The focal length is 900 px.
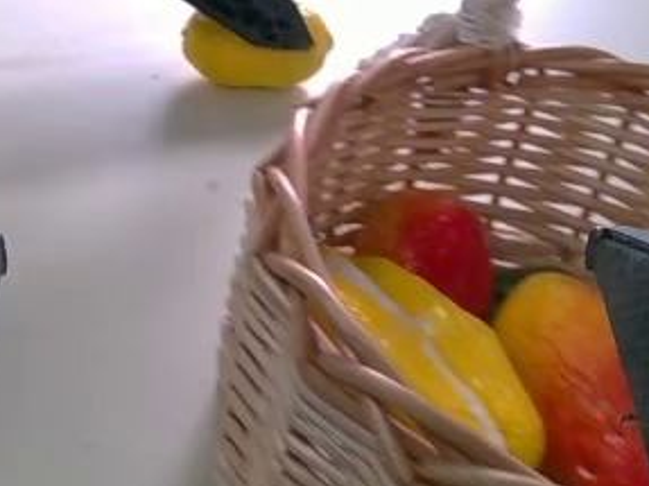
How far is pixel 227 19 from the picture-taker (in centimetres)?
40.1

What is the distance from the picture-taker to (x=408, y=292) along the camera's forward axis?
0.27 meters

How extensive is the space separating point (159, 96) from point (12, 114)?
0.07m

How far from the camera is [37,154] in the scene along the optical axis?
1.209 feet

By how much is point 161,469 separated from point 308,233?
10.3 centimetres

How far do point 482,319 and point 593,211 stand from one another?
72mm

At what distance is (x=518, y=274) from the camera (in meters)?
0.33

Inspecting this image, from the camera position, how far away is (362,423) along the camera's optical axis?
0.586 ft

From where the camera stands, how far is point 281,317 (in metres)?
0.20

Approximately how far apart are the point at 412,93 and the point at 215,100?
0.16 m

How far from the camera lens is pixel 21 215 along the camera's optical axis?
1.111ft

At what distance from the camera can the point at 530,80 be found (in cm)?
30.5

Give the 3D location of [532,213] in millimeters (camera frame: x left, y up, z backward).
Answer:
(-74, 11, -332)

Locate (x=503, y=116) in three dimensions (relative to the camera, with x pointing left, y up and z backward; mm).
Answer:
(-60, 43, -311)

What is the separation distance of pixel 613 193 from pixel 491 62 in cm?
7.2

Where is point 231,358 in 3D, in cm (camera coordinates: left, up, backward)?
(2.5, -3.0, -23.7)

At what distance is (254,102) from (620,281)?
344 mm

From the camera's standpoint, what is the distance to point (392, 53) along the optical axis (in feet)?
0.92

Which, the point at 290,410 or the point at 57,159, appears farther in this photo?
the point at 57,159
